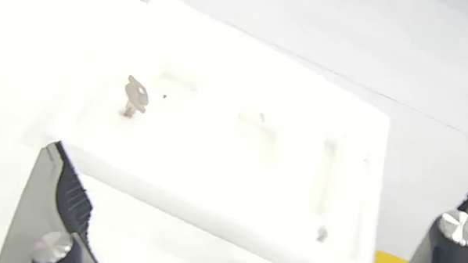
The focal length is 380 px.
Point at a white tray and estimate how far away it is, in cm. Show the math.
Position in the image: (253, 178)
Opposite edges: (92, 68), (378, 212)
Size in pixels = √((378 - 92)² + (212 - 68)²) = 320 px
Actual size ≈ 30.1 cm
Depth = focal length × actual size / size in pixels = 380 × 30.1 / 320 = 35.7 cm
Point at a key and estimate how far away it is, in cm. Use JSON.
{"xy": [133, 95], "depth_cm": 31.6}
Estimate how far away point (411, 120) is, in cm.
140.8
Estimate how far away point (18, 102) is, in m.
0.33
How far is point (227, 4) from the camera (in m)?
1.39
